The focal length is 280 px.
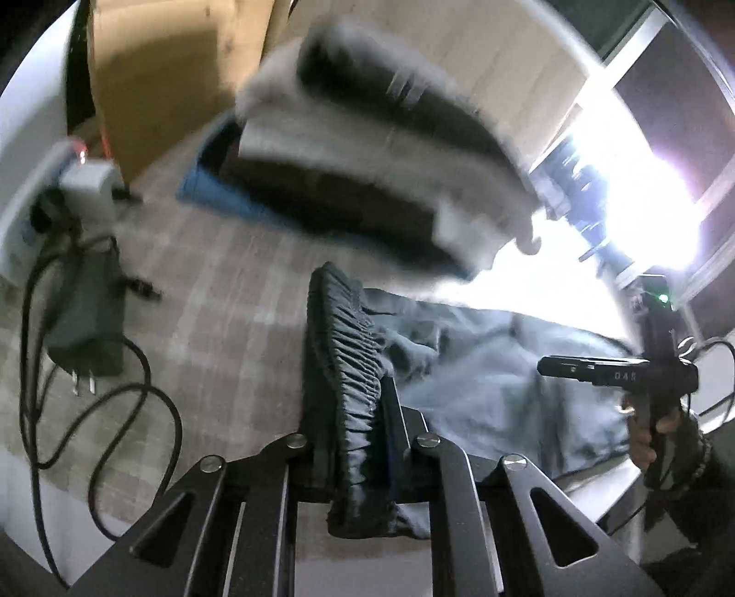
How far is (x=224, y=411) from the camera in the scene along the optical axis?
0.129 meters

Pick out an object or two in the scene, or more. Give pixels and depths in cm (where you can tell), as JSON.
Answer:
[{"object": "checked cloth", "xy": [221, 294], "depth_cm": 16.0}, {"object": "power brick", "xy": [87, 322]}, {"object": "gathered waistband", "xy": [349, 368], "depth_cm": 10.9}, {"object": "dark grey trousers", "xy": [483, 368]}, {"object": "plugged-in adapter", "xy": [85, 179]}, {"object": "bright window", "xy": [643, 184]}]

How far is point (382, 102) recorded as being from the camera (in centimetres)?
12.1

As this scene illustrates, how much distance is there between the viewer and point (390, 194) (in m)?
0.181

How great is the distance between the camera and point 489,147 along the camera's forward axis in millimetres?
146

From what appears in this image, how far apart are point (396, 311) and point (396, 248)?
6.3 cm

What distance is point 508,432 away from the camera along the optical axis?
18.1 cm

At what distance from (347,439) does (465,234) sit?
0.181 metres

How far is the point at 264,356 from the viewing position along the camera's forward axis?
15.4cm

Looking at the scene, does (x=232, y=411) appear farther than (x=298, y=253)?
No

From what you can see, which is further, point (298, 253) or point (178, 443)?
point (298, 253)

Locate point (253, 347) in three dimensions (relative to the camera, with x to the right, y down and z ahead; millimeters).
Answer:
(-64, 23, 154)

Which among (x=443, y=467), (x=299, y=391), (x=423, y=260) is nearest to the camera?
(x=443, y=467)

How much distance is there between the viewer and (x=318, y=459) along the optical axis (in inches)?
2.91

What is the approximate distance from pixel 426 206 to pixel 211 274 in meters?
0.154

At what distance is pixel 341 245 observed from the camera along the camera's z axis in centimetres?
22.1

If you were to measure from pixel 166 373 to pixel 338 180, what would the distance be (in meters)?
0.157

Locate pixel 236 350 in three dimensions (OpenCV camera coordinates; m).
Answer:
(-0.073, 0.024, 0.149)
